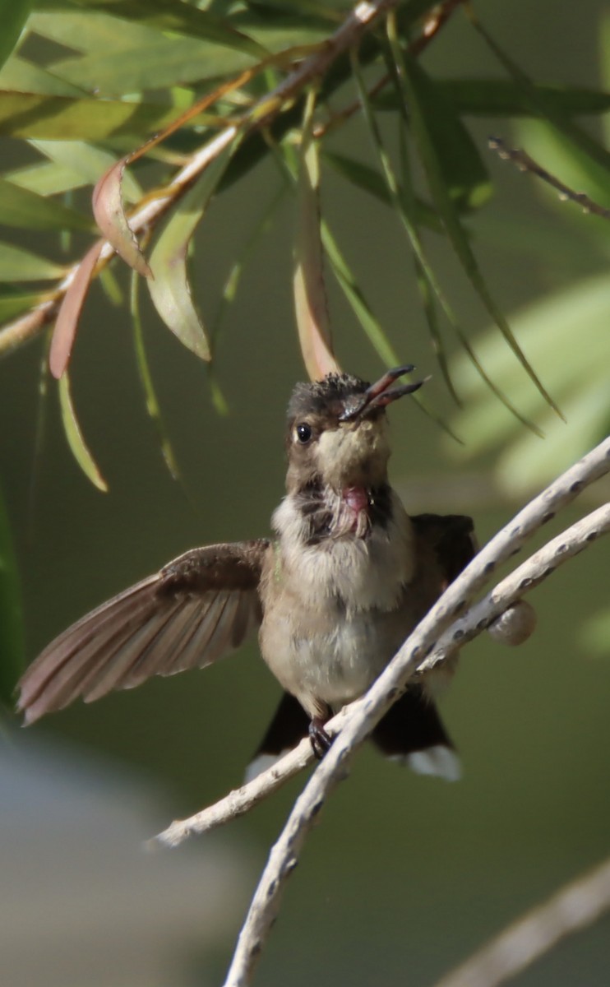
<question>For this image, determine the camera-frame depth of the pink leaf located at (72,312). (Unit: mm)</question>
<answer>About 321 mm.</answer>
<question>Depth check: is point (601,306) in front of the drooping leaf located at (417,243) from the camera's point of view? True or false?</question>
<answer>False.</answer>
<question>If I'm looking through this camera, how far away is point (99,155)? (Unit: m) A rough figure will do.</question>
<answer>Close to 0.36 m.</answer>
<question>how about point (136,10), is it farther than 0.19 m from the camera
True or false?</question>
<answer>True.</answer>
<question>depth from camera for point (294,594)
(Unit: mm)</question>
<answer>It's roughly 397 mm from the lens.</answer>
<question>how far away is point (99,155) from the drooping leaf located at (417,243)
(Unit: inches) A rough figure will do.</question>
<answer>~3 in</answer>
